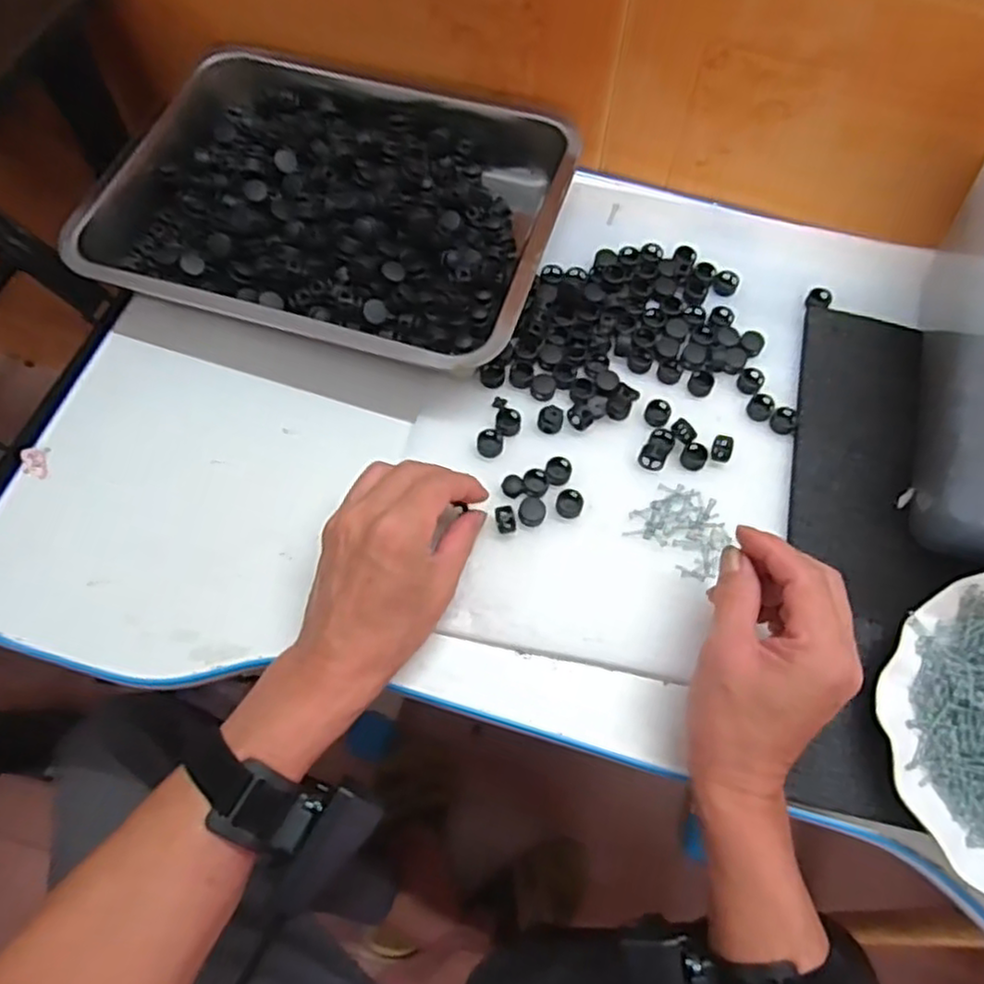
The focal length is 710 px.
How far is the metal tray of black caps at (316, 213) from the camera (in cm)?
51.3
